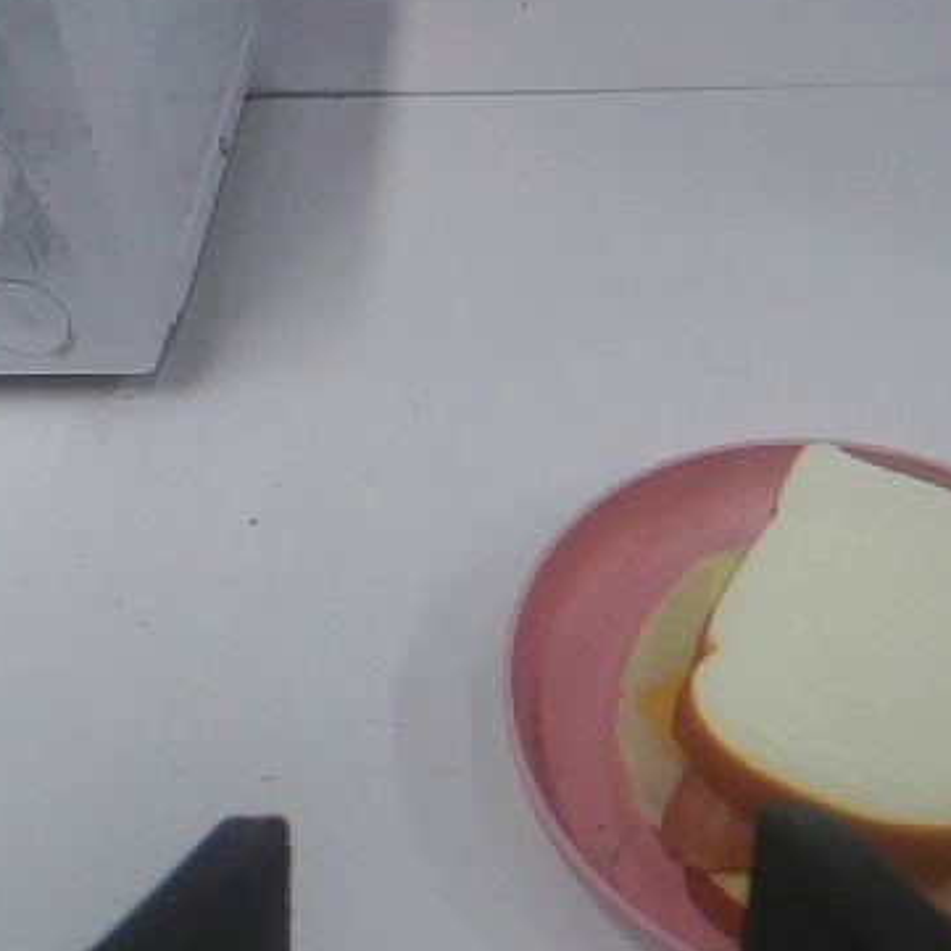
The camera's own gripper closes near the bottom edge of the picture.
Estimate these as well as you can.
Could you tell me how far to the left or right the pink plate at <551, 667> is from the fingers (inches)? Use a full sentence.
With respect to the gripper tips, the lateral displacement of the pink plate at <551, 667> is 0.7 inches right.
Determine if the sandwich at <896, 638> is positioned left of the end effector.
Nope
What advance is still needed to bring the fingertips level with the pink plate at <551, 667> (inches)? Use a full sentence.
Measured along the approach axis, the fingertips are short of the pink plate at <551, 667> by 11.6 inches.
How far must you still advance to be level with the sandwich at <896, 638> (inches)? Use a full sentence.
The along-axis distance from the fingertips to the sandwich at <896, 638> works out to 9.6 inches.
